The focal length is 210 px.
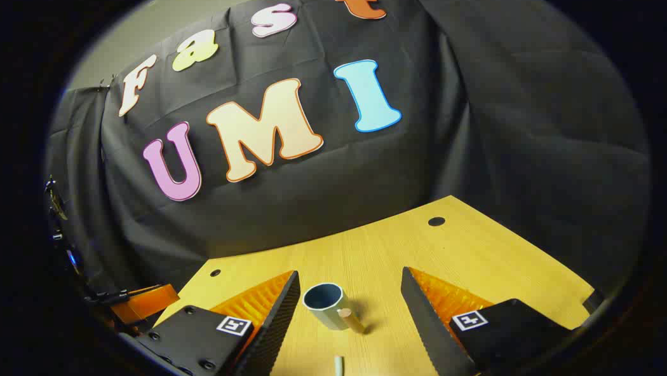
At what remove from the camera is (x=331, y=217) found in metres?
0.729

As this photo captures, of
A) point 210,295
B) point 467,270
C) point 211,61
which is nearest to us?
point 467,270

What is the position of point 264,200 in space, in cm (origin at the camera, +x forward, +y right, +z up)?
(69.4, -24.4, -5.1)

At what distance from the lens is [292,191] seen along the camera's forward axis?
2.273 feet

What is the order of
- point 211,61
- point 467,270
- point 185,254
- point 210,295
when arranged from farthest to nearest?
point 185,254 > point 211,61 > point 210,295 > point 467,270

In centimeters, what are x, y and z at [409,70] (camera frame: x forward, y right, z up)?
(60.8, 27.5, 50.1)

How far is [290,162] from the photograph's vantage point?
67.1 cm

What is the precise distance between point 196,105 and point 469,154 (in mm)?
1082

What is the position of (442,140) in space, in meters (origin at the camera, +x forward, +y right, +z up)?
(0.665, 0.403, 0.199)

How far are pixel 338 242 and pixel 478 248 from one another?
1.369 feet

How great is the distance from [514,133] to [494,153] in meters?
0.131

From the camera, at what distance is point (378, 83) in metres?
0.629

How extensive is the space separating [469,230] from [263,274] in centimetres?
61.7

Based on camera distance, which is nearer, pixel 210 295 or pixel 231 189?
pixel 210 295

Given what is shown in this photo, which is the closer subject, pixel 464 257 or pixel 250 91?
pixel 464 257

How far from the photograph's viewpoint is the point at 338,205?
0.719 metres

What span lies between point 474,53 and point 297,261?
105.7 centimetres

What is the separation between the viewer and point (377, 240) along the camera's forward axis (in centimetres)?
57.8

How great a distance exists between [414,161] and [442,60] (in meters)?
0.510

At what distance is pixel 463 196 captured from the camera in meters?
0.699

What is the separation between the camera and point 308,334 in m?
0.299

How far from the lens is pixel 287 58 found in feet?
1.973
